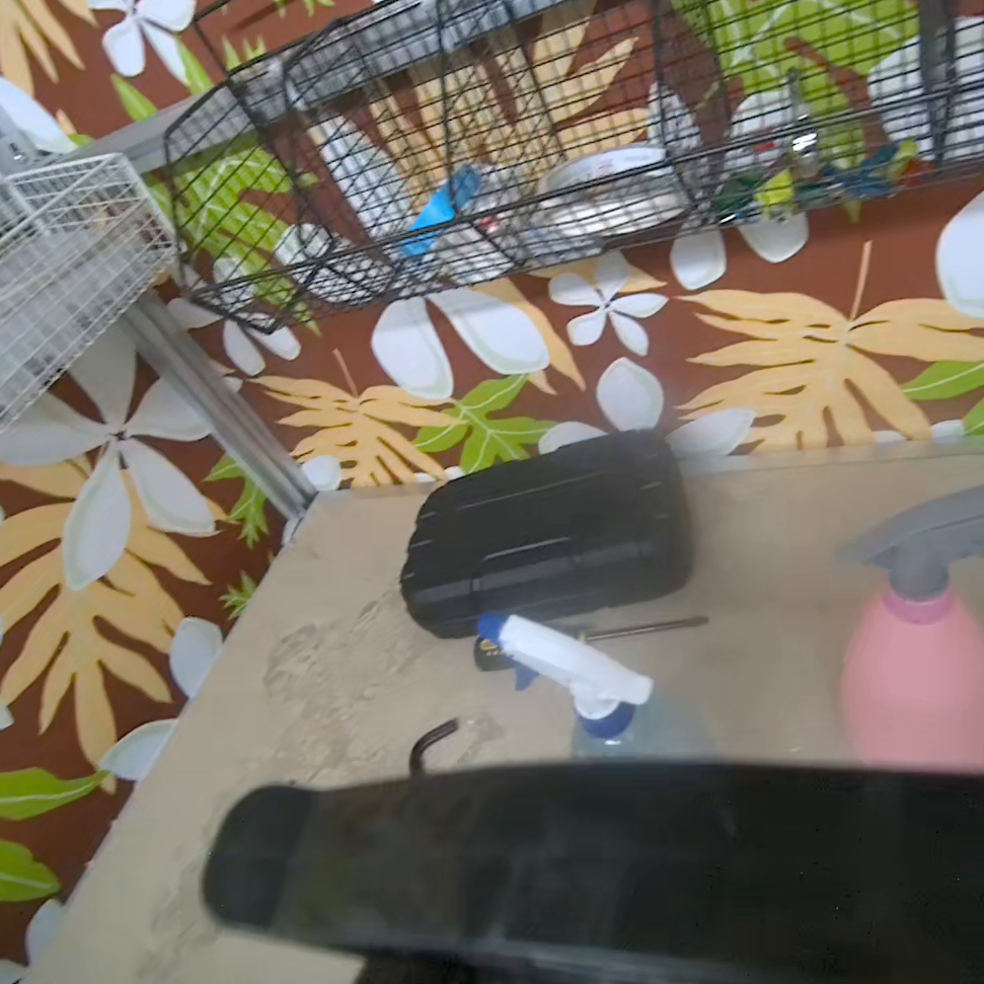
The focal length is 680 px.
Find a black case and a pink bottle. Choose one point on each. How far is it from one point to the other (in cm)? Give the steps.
Black case: pixel (553, 536), depth ≈ 54.9 cm
Pink bottle: pixel (918, 676), depth ≈ 33.6 cm
Offset across the image ≈ 19.1 cm
Depth offset = 54.9 − 33.6 = 21.3 cm
Straight-line distance = √(offset across the image² + depth offset²) = √(19.1² + 21.3²) = 28.6 cm
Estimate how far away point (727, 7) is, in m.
0.40
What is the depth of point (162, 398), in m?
0.74
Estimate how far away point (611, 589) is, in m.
0.54
